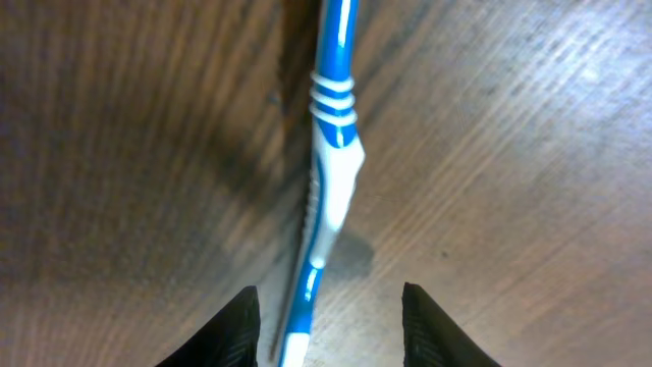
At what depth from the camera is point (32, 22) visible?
0.066 m

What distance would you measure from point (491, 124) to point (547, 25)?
0.076ft

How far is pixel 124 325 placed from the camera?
11.9 cm

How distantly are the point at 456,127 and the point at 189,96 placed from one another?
6.4 centimetres

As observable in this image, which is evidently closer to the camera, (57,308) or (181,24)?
(181,24)

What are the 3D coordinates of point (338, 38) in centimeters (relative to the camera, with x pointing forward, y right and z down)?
(6.4, 0.3, -2.8)

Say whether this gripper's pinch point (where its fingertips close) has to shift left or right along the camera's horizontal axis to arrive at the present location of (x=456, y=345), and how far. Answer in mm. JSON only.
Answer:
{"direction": "right", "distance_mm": 26}

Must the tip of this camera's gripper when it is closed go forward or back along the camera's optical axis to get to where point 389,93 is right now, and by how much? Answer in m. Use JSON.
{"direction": "back", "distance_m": 0.019}

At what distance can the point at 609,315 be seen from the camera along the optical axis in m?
0.126

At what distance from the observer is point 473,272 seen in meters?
0.110

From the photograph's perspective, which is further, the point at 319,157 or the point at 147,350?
the point at 147,350

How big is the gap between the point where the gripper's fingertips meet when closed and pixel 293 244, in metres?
0.019

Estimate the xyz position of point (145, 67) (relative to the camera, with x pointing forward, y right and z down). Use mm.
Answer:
(72, -39, -25)

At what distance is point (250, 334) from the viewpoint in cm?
8.5

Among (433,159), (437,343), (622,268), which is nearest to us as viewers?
(437,343)

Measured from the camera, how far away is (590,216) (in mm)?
98

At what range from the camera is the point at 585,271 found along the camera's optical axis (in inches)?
4.38

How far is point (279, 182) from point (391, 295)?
0.059m

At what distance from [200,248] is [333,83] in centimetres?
6.5

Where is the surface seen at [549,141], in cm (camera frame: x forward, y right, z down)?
(8.4, 5.8, -1.1)

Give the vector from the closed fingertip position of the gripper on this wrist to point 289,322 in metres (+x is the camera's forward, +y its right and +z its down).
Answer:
(0.016, -0.011, 0.012)

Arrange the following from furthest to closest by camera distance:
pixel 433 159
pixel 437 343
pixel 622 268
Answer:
1. pixel 622 268
2. pixel 433 159
3. pixel 437 343

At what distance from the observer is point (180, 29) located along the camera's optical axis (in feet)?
0.221

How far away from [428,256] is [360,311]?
0.033 meters

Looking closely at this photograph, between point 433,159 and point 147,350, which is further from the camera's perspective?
point 147,350

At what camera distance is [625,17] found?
0.225 feet

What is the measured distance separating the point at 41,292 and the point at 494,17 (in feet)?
0.501
